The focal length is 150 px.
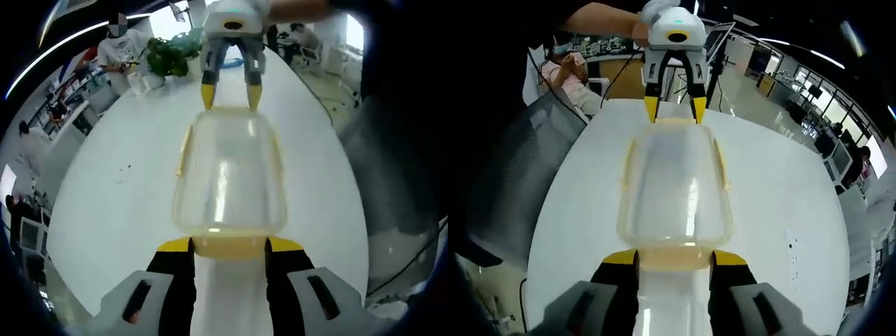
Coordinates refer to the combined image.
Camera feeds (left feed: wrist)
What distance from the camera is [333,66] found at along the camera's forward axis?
6.837ft

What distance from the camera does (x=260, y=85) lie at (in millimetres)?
192

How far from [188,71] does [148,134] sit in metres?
0.406

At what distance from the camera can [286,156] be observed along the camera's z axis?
311mm

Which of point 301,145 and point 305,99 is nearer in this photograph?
point 301,145

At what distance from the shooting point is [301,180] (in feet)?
0.902

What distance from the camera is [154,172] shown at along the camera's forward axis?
333 mm

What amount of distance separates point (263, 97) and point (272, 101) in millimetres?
36

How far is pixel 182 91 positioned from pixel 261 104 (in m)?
0.366

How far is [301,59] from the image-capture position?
2.260 metres

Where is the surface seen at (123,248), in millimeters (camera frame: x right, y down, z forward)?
(-229, 175, 229)

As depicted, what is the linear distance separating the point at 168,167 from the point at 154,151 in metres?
0.087

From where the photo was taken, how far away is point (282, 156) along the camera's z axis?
1.023 ft

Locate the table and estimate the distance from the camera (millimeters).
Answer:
[120,203], 295 millimeters

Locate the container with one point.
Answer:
[230,175]

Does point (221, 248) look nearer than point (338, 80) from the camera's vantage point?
Yes

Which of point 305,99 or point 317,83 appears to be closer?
point 305,99

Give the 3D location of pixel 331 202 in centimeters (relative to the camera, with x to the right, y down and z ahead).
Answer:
(20.5, 6.8, 23.7)

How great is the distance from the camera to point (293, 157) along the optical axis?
0.307 metres
